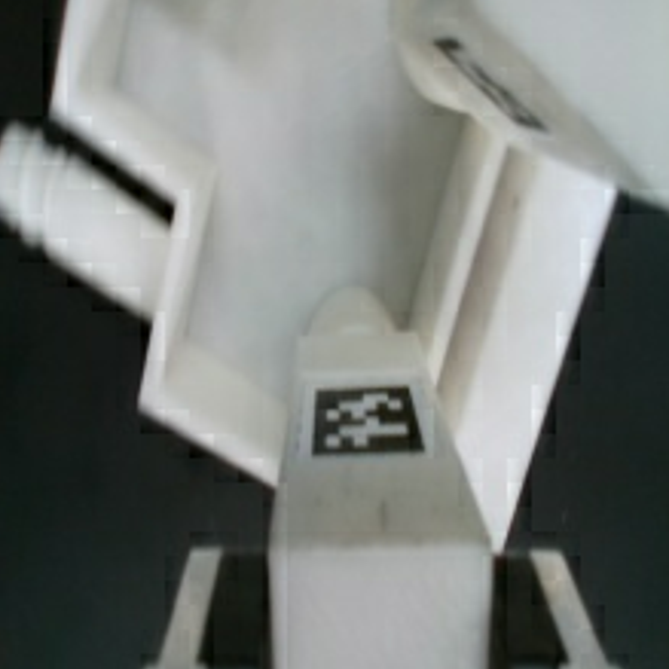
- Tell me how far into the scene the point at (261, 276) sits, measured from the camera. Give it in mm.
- ~149 millimetres.
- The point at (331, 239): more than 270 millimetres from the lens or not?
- No.
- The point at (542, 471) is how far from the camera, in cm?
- ~16.4 centimetres.
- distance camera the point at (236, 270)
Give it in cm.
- ~14.8 centimetres.
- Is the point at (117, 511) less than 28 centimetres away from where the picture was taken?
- Yes.
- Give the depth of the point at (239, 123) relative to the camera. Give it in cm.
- ~14.1 centimetres.
